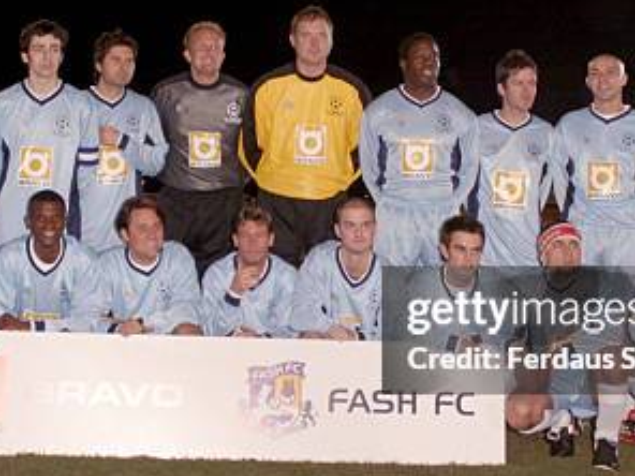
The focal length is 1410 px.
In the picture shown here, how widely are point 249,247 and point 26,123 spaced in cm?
162

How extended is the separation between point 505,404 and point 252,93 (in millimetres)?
2447

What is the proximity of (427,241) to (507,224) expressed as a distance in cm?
50

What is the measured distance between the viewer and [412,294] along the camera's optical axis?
286 inches

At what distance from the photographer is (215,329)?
23.6ft

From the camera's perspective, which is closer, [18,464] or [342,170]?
[18,464]

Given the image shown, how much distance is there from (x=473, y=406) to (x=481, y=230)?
1.20 meters

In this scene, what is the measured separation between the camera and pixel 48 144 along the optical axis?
7.72 metres

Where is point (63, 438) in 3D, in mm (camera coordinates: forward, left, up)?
(6272, 1141, -901)

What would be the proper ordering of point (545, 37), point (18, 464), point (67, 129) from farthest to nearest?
1. point (545, 37)
2. point (67, 129)
3. point (18, 464)

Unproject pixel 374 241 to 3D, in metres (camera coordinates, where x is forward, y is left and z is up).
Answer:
(7.65, -0.31, -0.02)

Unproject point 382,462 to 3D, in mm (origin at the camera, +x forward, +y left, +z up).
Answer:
(6291, -292, -1001)

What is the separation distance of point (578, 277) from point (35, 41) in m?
3.21

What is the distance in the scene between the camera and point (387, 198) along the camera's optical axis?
26.2 ft

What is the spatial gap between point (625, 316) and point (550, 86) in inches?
1598

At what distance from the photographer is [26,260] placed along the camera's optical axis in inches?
278

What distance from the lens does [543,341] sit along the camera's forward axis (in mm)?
7297

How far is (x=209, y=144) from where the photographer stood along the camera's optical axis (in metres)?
8.00

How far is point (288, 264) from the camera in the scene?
7.29m

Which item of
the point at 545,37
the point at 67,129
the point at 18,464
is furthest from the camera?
the point at 545,37

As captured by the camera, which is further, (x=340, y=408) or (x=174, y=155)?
(x=174, y=155)

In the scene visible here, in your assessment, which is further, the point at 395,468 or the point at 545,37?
the point at 545,37

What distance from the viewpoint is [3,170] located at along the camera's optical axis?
7.77 metres
